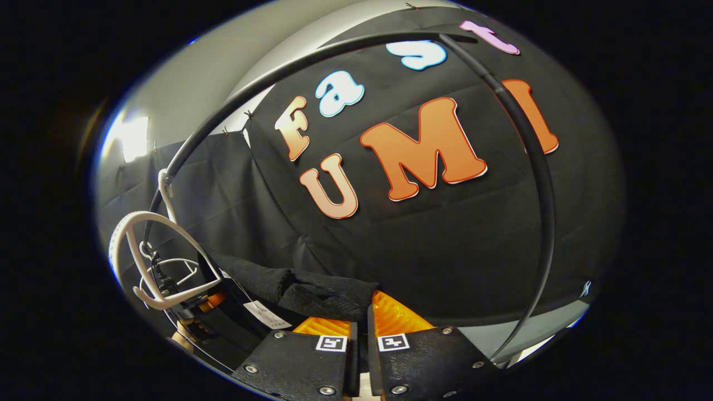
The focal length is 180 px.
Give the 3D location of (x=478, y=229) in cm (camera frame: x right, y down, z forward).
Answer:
(43.0, 10.2, 52.3)

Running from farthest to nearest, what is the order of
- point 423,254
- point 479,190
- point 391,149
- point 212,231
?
point 212,231
point 423,254
point 391,149
point 479,190

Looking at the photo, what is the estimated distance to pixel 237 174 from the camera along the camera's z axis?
1.019 metres

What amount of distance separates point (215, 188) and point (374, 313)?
1.386m

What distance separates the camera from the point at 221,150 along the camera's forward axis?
0.973m

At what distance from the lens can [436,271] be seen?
27.05 inches

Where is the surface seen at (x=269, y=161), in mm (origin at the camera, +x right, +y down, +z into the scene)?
(-592, -322, 1041)

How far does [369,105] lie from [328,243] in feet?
2.697

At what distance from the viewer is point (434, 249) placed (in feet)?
2.132

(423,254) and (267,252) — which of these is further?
(267,252)

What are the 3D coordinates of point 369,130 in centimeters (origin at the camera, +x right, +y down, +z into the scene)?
(4.1, -31.5, 60.8)

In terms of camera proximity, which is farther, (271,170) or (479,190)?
(271,170)

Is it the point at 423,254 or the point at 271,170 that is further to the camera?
the point at 271,170

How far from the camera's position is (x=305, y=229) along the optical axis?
1.039 metres

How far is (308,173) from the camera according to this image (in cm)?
85.1

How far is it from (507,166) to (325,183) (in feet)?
2.476

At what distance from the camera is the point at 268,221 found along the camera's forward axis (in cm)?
104.8

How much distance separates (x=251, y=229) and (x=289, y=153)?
606mm

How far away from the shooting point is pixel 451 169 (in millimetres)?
504

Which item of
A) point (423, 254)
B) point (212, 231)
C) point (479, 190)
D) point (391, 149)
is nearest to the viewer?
point (479, 190)

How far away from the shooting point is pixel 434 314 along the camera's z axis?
2.692 ft

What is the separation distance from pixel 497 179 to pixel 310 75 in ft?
3.226

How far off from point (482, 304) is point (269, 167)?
1601 millimetres
